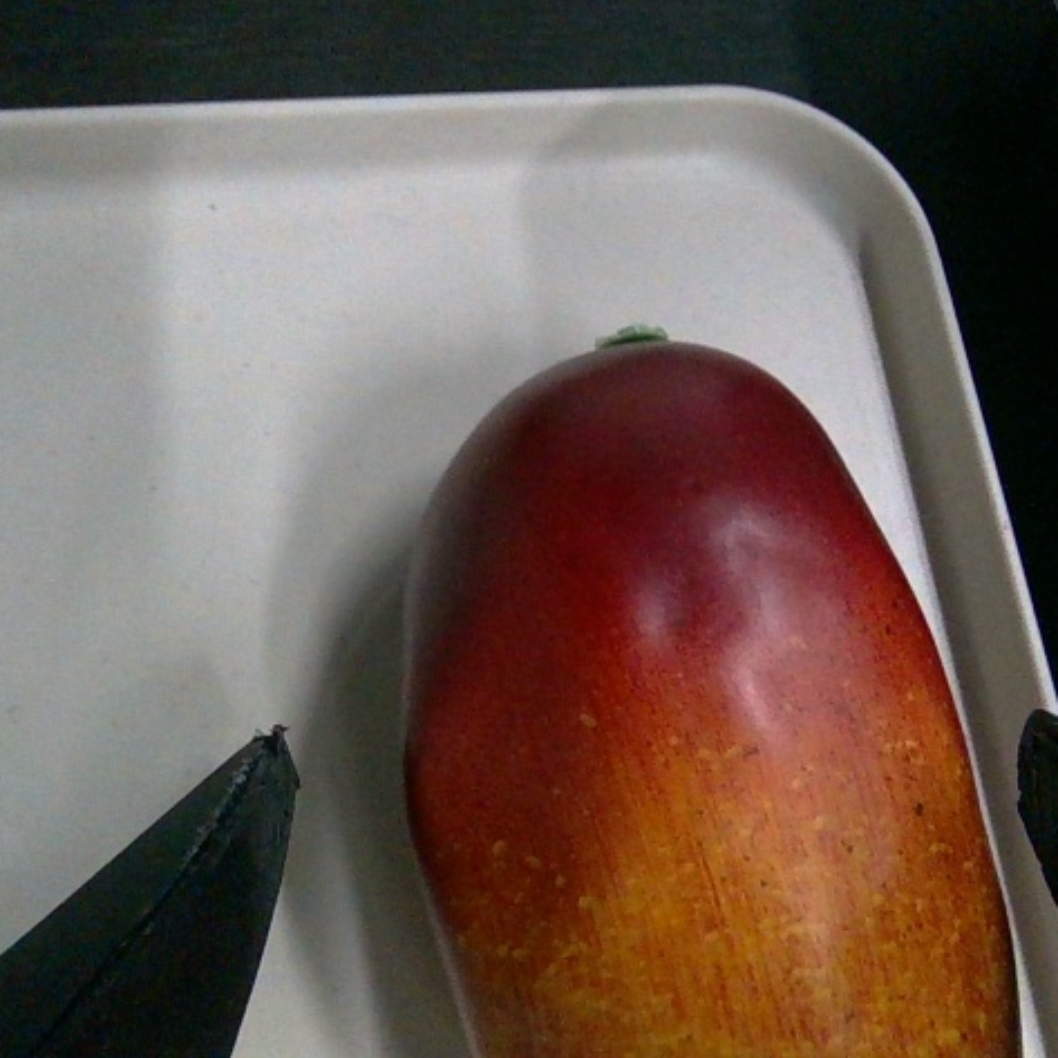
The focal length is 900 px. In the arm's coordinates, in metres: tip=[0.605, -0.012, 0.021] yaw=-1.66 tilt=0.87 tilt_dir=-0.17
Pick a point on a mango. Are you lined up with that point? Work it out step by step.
Mango: pixel (707, 725)
Spot straight below the gripper: (648, 740)
Gap right in the picture ≈ 0.001 m
Gap up in the picture ≈ -0.002 m
Picture right, in the arm's axes = (cos(yaw), sin(yaw)) = (cos(-1.66), sin(-1.66)) = (-0.089, -0.996)
Picture up, in the arm's axes = (-sin(yaw), cos(yaw)) = (0.996, -0.089)
Move = gap right × picture right + gap up × picture up = 0.001 × (-0.089, -0.996) + (-0.002) × (0.996, -0.089) = (-0.002, -0.001) m
Goal = tip + move = (0.605, -0.012) + (-0.002, -0.001) = (0.603, -0.013) m
Distance to move = √((-0.002)² + (-0.001)²) = 0.002 m
Lined up (within 0.02 m)? 0.002 < 0.02, so yes
